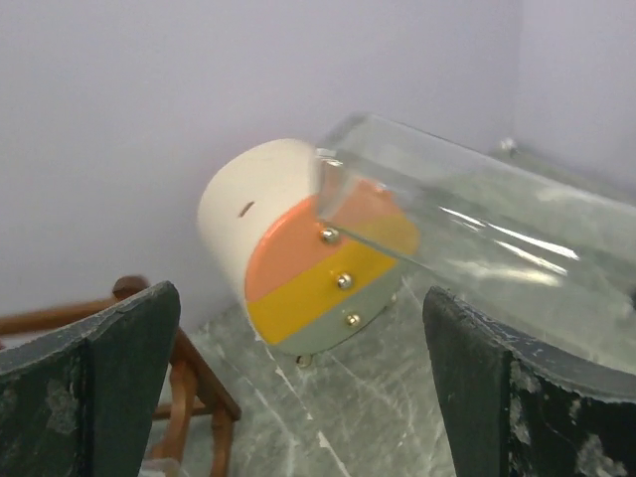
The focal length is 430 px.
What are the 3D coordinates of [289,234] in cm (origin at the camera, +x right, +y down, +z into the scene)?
(-3.0, -0.5, 45.2)

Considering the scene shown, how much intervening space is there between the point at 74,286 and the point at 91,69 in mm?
283

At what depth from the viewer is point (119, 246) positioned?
0.579 metres

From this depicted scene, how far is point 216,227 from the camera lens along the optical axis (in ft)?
1.714

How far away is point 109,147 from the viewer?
1.693ft

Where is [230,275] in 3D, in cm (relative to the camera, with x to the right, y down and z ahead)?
(-10.1, 4.3, 49.2)

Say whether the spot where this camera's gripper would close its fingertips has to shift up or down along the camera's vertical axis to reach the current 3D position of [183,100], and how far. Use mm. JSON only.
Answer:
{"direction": "up", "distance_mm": 190}

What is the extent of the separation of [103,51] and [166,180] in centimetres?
16.6

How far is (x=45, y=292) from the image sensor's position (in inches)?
21.99

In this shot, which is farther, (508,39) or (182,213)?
(508,39)

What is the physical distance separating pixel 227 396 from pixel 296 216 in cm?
25.5

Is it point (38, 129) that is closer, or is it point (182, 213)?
point (38, 129)

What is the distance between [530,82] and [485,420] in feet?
2.792

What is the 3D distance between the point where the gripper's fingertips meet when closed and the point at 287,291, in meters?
0.340

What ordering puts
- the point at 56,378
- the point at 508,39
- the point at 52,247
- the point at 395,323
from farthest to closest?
the point at 508,39 → the point at 395,323 → the point at 52,247 → the point at 56,378

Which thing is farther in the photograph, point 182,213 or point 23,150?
point 182,213

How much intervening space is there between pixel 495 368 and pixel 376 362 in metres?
0.506

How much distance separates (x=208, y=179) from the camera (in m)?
0.598

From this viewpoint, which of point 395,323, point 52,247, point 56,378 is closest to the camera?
point 56,378

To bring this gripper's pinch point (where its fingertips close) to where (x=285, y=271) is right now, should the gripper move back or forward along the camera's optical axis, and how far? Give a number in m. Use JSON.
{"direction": "forward", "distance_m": 0.320}

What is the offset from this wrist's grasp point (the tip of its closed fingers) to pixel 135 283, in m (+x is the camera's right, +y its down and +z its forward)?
(-0.161, 0.023, 0.243)

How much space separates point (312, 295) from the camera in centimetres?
50.8

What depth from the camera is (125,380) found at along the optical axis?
0.347 ft

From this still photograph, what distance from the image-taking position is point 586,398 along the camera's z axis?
0.061 m

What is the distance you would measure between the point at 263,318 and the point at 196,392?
4.21 inches

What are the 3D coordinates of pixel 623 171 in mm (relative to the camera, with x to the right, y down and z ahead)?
(518, -114, 721)

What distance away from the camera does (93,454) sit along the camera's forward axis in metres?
0.091
